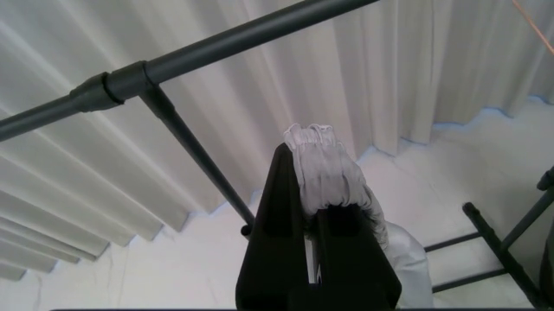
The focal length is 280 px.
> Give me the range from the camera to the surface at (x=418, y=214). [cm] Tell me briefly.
Relative to the camera, the surface at (x=418, y=214) sits at a depth of 120.7 cm.
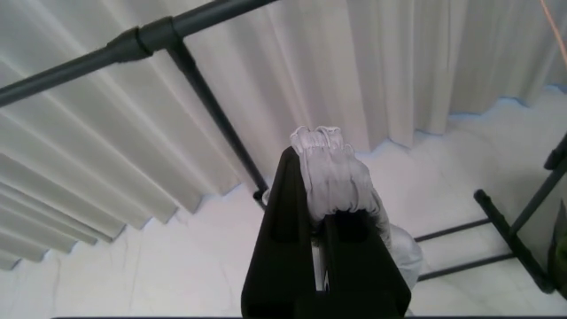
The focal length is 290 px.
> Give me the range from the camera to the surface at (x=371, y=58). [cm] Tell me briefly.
Relative to the camera, the surface at (x=371, y=58) sits at a depth of 111.2 cm.
